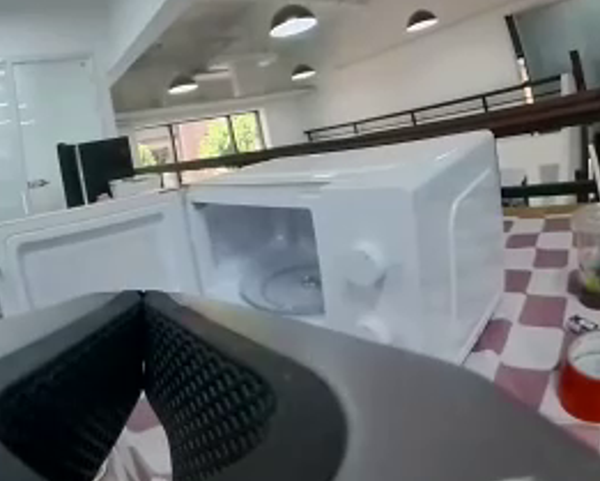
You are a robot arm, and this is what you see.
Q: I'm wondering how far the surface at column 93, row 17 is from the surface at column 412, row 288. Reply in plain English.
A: About 403 cm, straight-line.
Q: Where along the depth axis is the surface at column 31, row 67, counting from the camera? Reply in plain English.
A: About 245 cm from the camera.
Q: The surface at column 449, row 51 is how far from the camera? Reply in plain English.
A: 511 cm or so.
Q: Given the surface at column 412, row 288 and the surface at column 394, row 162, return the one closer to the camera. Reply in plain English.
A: The surface at column 412, row 288.
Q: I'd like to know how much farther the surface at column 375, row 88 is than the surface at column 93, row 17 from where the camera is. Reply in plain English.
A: Something like 316 cm.
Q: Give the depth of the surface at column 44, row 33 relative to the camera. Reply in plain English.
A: Around 243 cm.
